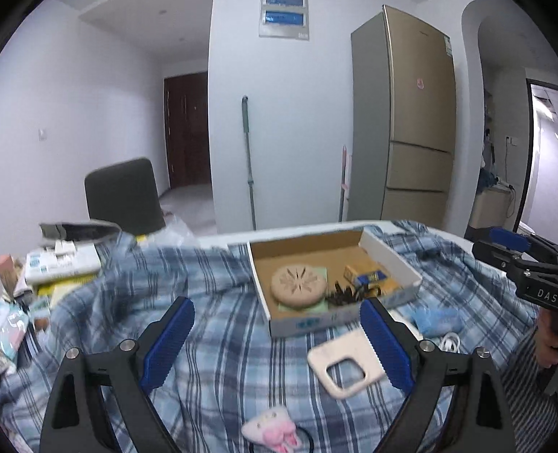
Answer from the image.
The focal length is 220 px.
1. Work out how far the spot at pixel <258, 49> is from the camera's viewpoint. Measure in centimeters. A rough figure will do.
108 cm.
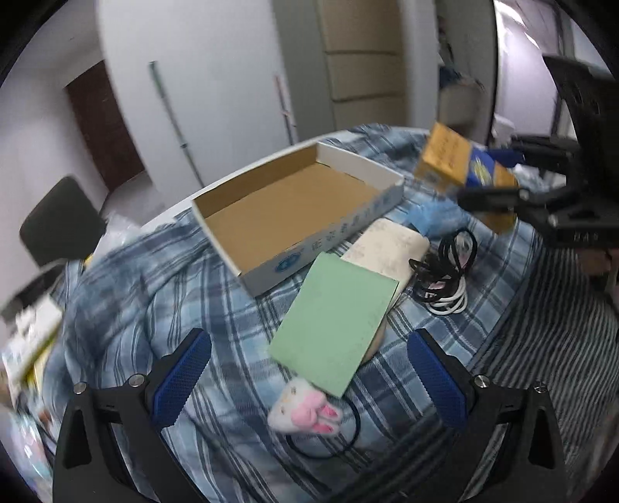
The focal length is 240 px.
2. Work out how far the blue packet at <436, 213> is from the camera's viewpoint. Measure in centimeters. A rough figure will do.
24 cm.
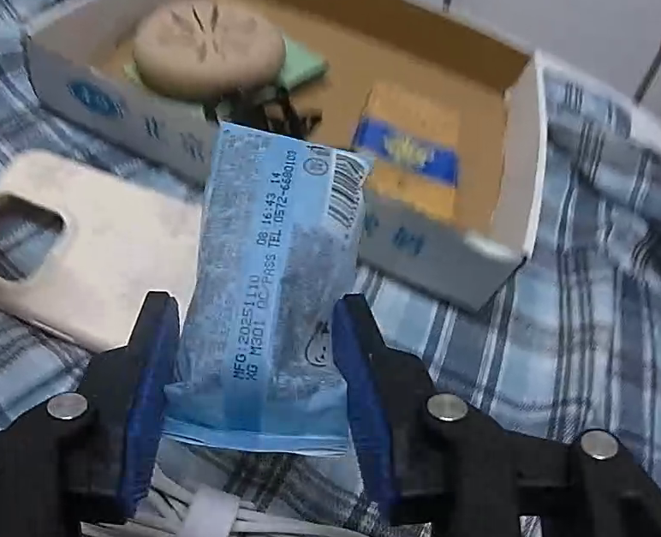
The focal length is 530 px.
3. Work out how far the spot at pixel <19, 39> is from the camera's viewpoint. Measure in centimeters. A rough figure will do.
25 cm.
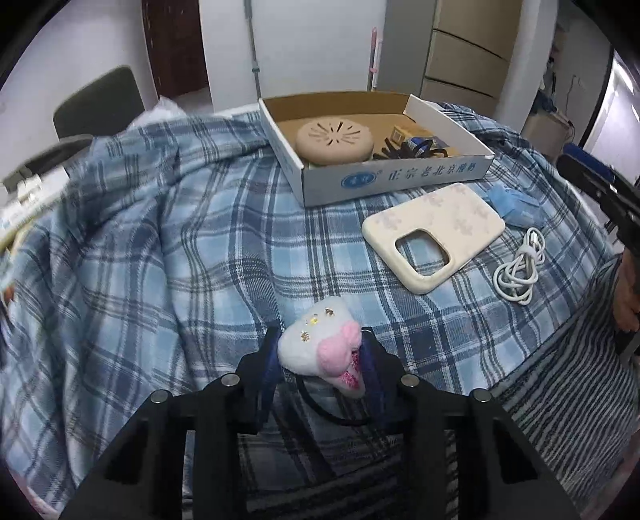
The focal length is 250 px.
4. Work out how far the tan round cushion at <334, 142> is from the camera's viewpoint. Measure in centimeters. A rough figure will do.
22 cm.
